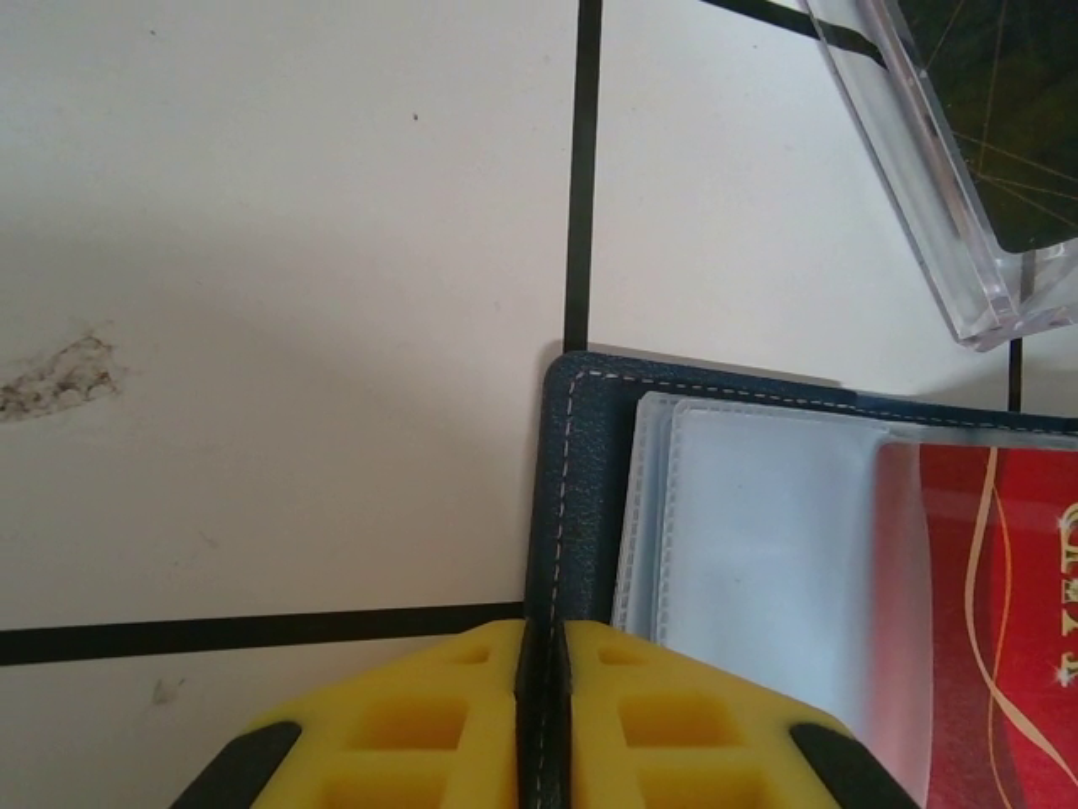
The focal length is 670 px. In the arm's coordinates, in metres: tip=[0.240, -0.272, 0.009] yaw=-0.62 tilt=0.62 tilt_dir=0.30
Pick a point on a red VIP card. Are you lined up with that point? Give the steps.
Red VIP card: at (1001, 506)
Where the gripper would land if it went straight down: (542, 648)
Offset right in the picture: about 0.077 m
Offset up in the picture: about 0.018 m
Picture right, in the arm's axes = (cos(yaw), sin(yaw)) = (cos(-0.62), sin(-0.62)) = (0.814, -0.581)
Picture up, in the arm's axes = (-sin(yaw), cos(yaw)) = (0.581, 0.814)
Move = offset right * picture right + offset up * picture up = 0.077 * (0.814, -0.581) + 0.018 * (0.581, 0.814) = (0.073, -0.030) m
New position = tip + move = (0.240, -0.272) + (0.073, -0.030) = (0.313, -0.302) m
Distance to move = sqrt(0.073^2 + (-0.030)^2) = 0.079 m
Lined up (within 0.02 m)? 0.079 >= 0.02, so no
